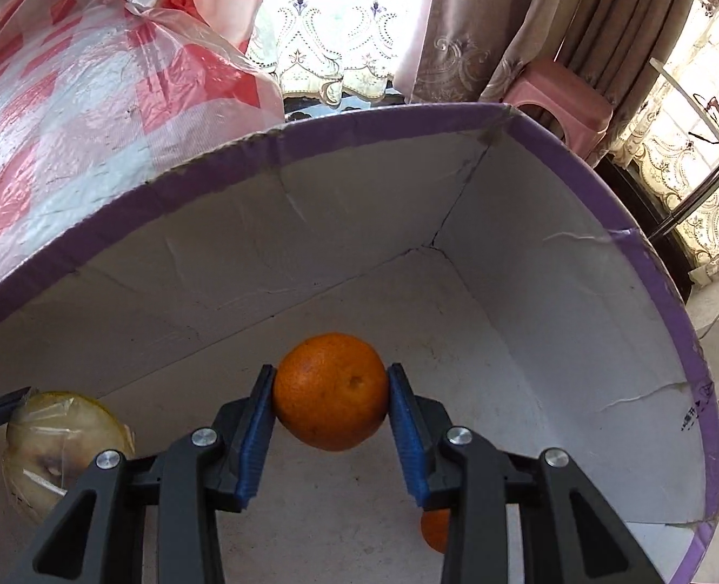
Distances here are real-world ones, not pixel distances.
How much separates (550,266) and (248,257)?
0.144 m

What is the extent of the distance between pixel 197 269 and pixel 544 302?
0.557 ft

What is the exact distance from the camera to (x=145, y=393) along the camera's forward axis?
157mm

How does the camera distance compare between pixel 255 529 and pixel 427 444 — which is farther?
pixel 255 529

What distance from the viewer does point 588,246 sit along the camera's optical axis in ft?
0.410

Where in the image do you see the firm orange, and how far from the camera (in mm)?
(331,391), 98 mm

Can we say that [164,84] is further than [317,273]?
No

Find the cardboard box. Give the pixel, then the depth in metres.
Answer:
[605, 315], 0.129 metres

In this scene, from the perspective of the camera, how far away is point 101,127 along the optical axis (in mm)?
94

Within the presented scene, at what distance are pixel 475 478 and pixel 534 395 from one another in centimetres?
15.1

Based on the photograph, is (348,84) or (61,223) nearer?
(61,223)

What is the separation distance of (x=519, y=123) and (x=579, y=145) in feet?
2.722

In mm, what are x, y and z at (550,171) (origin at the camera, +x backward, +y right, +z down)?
(-122, 84, -52)

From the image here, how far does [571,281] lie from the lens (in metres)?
0.141

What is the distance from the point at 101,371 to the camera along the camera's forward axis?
0.427 ft

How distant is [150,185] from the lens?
0.266 ft

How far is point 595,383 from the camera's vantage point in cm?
14.5

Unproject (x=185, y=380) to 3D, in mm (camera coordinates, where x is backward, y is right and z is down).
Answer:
(-165, -98, 50)

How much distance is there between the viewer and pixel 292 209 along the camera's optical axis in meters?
0.122
